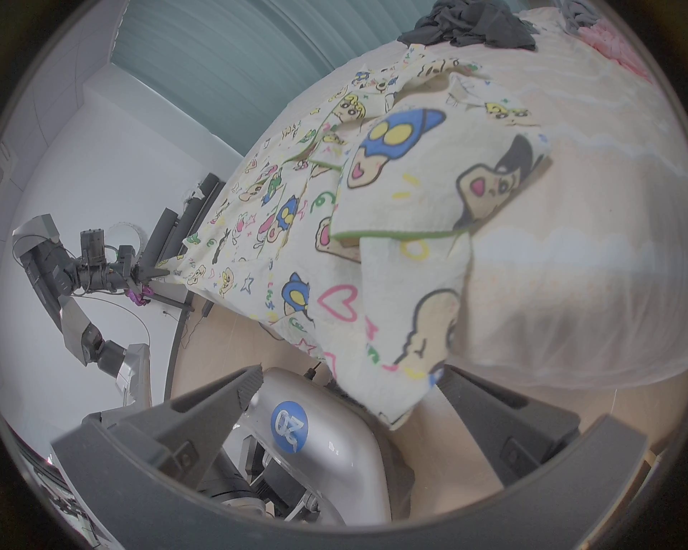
[request] If I'm looking through this camera, how far away is the surface at (195, 366)? Round it. Don't use digits.
[reply] one hundred twenty-two centimetres
[request] camera to the surface at (206, 138) distance pls
Round it. Don't use digits.
[reply] one hundred sixty-one centimetres
[request] Tell which is farther away: the surface at (284, 118) or the surface at (256, 111).
[reply] the surface at (256, 111)
[request] how far apart the surface at (297, 112) and the surface at (284, 118)
Round it. Don't use digits.
[reply] eighteen centimetres
[request] If I drew a straight line from the surface at (484, 309) to the surface at (195, 366), how long would it be? Round it. Don't use digits.
[reply] one hundred ninety-two centimetres
[request] The surface at (490, 310) — depth? Round it. Don't use digits.
[reply] seven centimetres
